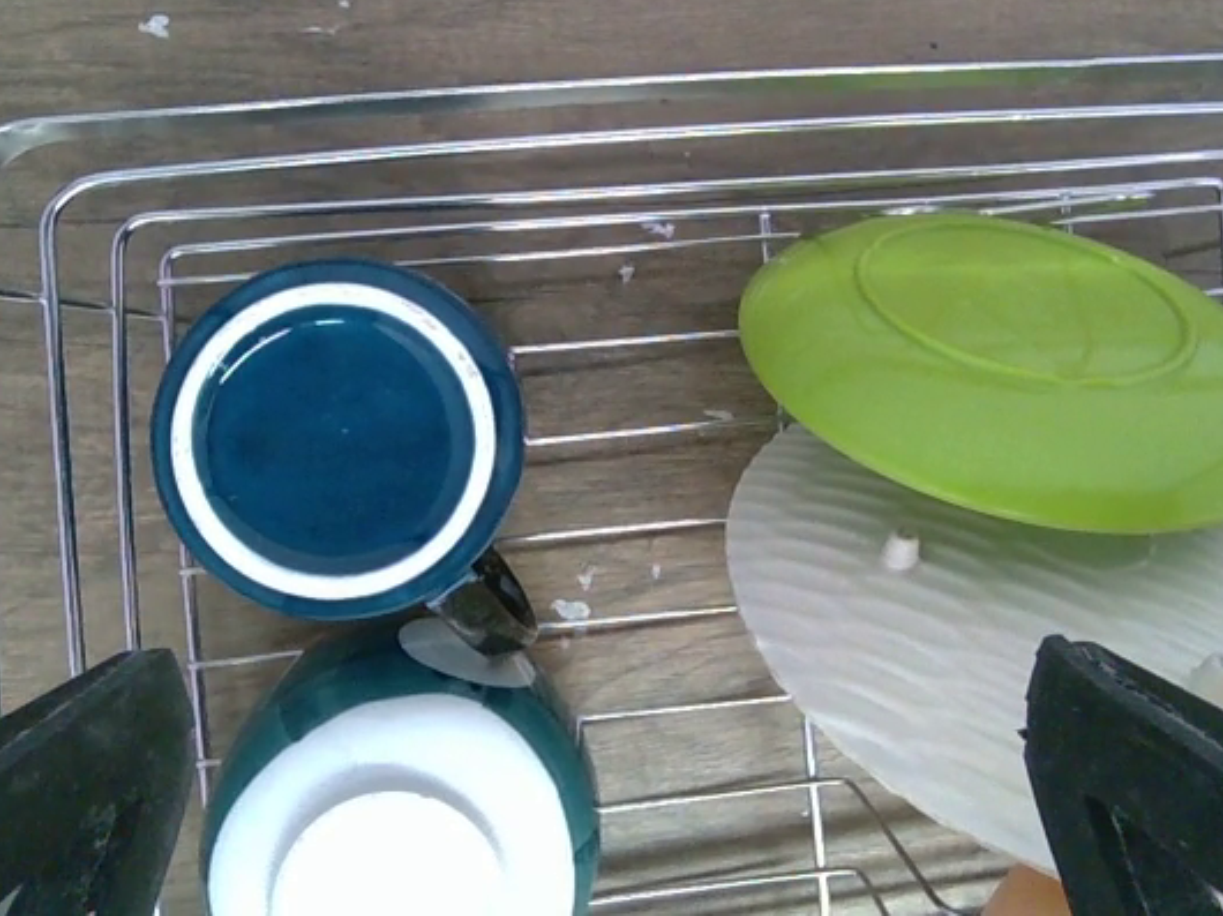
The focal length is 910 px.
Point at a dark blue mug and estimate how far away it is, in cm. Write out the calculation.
Position in the image: (340, 421)
Edge pixels: (156, 471), (522, 451)
Span in pixels = sqrt((522 - 156)^2 + (471 - 451)^2) = 367 px
Actual span ≈ 7.9 cm
Depth = focal length * actual span / span in pixels = 910 * 7.9 / 367 = 19.6 cm
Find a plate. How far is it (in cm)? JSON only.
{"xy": [1011, 368], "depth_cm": 23.0}
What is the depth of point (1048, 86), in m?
0.343
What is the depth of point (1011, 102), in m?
0.341
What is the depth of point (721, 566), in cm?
32.3
